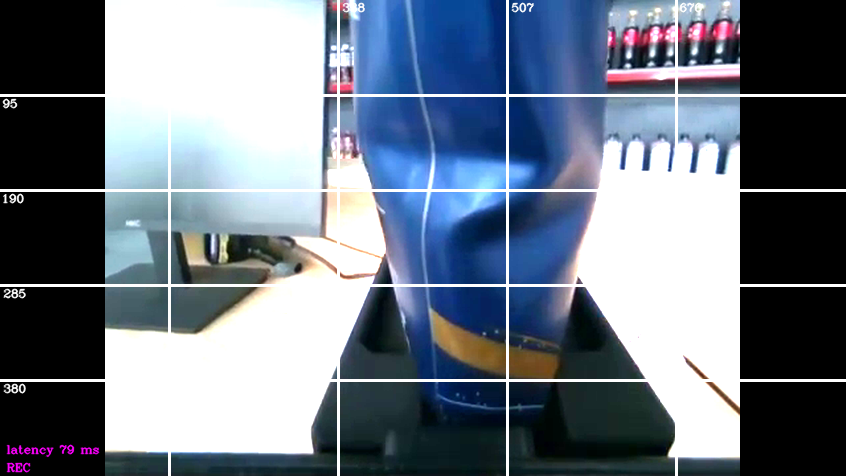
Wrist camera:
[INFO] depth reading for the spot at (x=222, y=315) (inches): 22.0
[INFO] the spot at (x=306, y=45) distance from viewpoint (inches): 20.4
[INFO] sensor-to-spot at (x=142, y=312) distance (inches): 21.8
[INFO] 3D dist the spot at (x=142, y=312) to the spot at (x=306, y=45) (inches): 15.3
